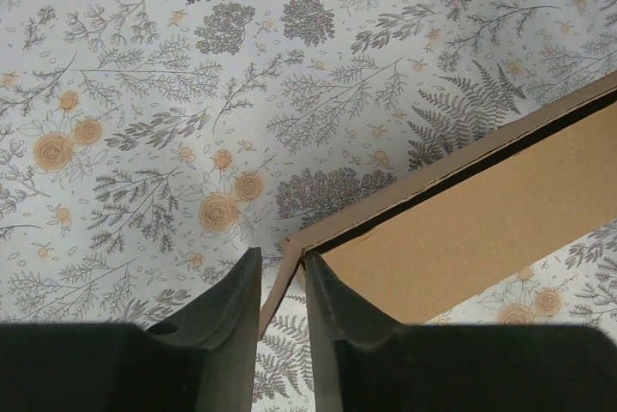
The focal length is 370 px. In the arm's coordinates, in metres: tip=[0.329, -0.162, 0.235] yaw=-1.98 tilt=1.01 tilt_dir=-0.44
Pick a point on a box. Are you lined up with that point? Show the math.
Box: pixel (446, 232)
Spot straight below the gripper: (278, 258)
Offset right in the picture ≈ 0.085 m
Offset up in the picture ≈ 0.013 m
Picture right, in the arm's axes = (cos(yaw), sin(yaw)) = (cos(-1.98), sin(-1.98)) = (-0.398, -0.917)
Picture up, in the arm's axes = (-sin(yaw), cos(yaw)) = (0.917, -0.398)
Move = offset right * picture right + offset up * picture up = 0.085 * (-0.398, -0.917) + 0.013 * (0.917, -0.398) = (-0.022, -0.083) m
New position = tip + move = (0.329, -0.162) + (-0.022, -0.083) = (0.307, -0.245) m
Length of the move = sqrt((-0.022)^2 + (-0.083)^2) = 0.086 m
Lined up (within 0.02 m)? 0.086 >= 0.02, so no
